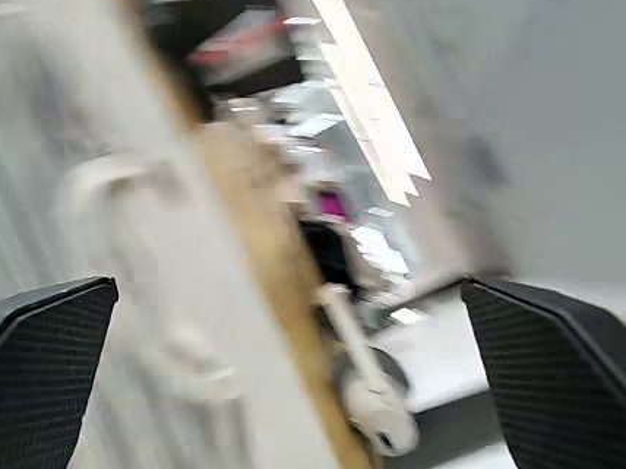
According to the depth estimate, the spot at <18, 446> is 0.06m from the camera.
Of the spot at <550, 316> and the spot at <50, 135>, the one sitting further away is the spot at <50, 135>.
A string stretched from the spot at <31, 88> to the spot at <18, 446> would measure 0.26m.
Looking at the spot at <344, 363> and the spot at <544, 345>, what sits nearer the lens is the spot at <544, 345>.
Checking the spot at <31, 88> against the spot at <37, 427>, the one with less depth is the spot at <37, 427>.
